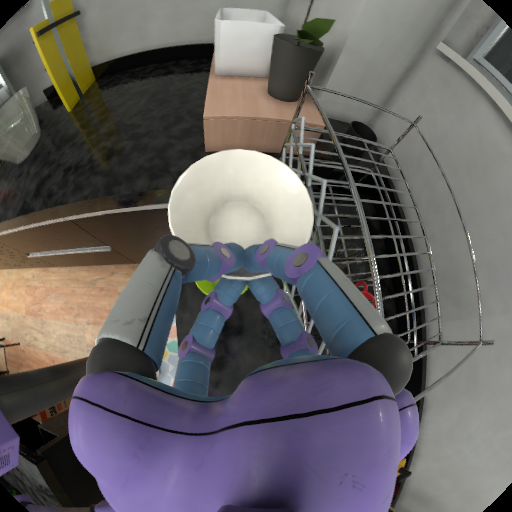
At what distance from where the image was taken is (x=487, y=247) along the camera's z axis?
0.746 feet

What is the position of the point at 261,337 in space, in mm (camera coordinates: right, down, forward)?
(12, 182, 435)

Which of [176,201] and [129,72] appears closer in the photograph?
[176,201]

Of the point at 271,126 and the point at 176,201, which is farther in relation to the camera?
the point at 271,126

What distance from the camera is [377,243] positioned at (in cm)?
55.0

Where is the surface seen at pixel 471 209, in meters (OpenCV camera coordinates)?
(0.465, -0.100, 0.261)

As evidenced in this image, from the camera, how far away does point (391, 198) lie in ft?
1.644

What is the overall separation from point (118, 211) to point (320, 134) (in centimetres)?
68.6

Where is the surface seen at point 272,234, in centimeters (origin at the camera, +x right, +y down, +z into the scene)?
(1.7, -2.3, 21.7)

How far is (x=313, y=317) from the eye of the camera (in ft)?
0.256

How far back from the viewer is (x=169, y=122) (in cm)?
56.7

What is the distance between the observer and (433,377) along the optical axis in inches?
13.15

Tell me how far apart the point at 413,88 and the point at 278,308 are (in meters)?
0.678

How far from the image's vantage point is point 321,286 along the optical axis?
0.255ft

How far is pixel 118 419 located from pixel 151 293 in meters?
0.045

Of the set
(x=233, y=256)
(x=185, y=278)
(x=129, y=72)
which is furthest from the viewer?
(x=129, y=72)

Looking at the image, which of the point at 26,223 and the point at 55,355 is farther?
the point at 55,355

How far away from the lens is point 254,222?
22.6 centimetres

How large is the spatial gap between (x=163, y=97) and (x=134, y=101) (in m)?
0.135

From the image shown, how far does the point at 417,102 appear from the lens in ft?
1.060

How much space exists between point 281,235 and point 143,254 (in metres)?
1.128

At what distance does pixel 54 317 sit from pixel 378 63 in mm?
2359

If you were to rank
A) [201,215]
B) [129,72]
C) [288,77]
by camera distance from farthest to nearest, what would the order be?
1. [129,72]
2. [288,77]
3. [201,215]
